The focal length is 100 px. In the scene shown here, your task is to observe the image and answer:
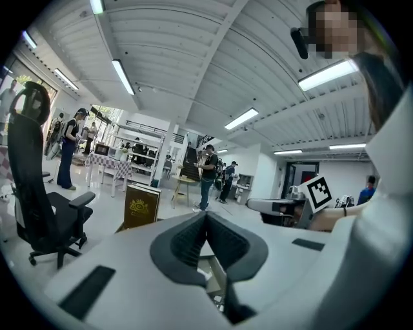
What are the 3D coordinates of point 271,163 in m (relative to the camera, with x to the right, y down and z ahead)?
(3.081, -0.053, 4.077)

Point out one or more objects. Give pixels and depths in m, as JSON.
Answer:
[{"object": "brown case", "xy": [140, 206], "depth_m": 0.375}]

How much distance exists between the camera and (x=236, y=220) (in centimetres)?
216.8

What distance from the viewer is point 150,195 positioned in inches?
15.24

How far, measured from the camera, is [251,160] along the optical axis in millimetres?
4109

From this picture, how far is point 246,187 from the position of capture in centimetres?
376.2

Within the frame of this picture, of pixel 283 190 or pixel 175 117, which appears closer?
pixel 175 117

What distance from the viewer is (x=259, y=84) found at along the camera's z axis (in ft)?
4.721

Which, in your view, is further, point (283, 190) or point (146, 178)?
point (283, 190)

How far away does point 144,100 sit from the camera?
265.5 centimetres

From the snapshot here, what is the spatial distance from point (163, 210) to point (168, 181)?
190.7 centimetres

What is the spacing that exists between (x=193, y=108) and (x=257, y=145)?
308.1cm

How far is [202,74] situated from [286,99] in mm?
1793

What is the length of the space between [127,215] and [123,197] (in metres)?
2.043

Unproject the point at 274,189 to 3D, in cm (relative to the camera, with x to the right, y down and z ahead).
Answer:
(345.5, 124.7, 422.6)

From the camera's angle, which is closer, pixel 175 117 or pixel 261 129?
pixel 261 129

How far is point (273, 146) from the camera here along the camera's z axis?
13.064 ft

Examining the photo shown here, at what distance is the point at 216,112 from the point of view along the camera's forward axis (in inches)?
110.69
